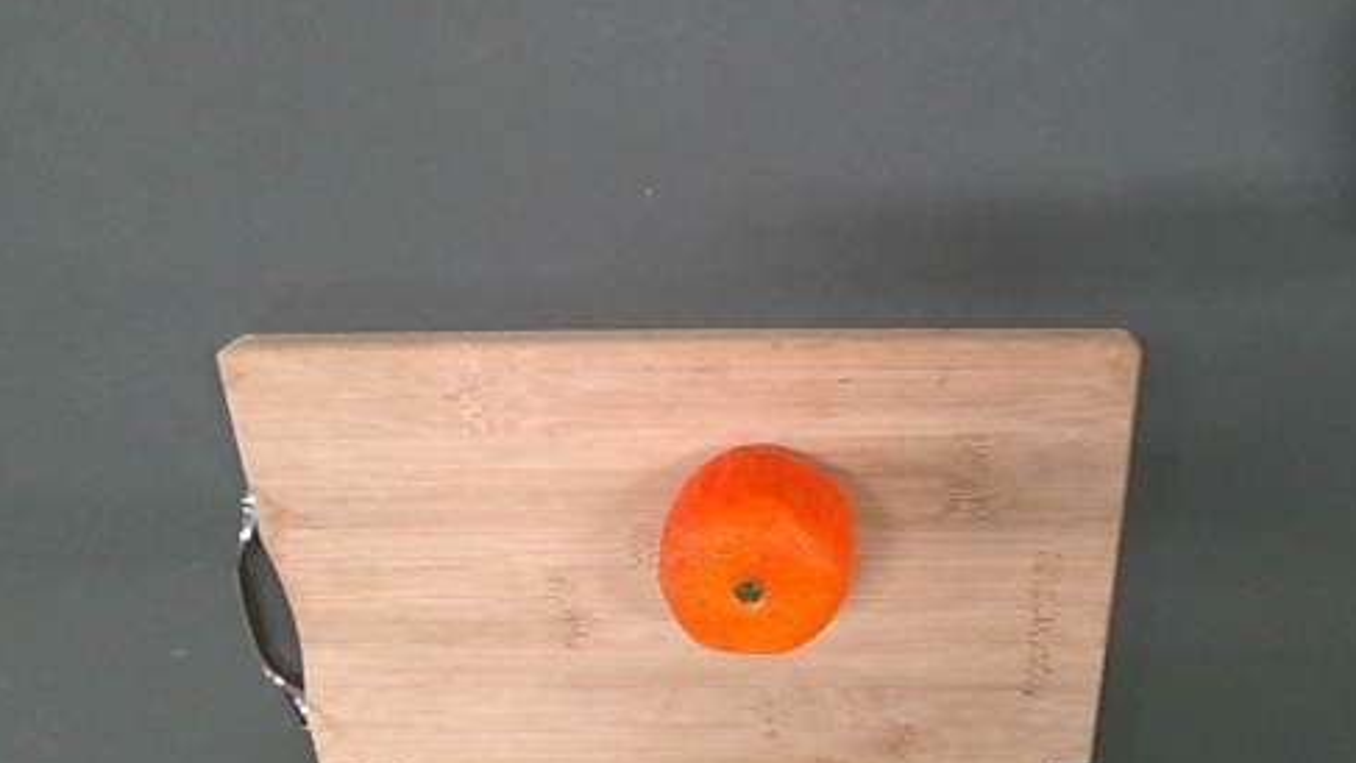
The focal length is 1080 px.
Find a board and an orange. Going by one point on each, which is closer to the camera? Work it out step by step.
Board: pixel (463, 491), depth: about 40.9 cm
Orange: pixel (758, 530), depth: about 35.5 cm
Depths: 35.5 < 40.9
Closer to the camera: orange
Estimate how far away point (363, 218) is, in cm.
38.0
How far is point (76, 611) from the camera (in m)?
0.448
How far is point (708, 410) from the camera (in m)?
0.394
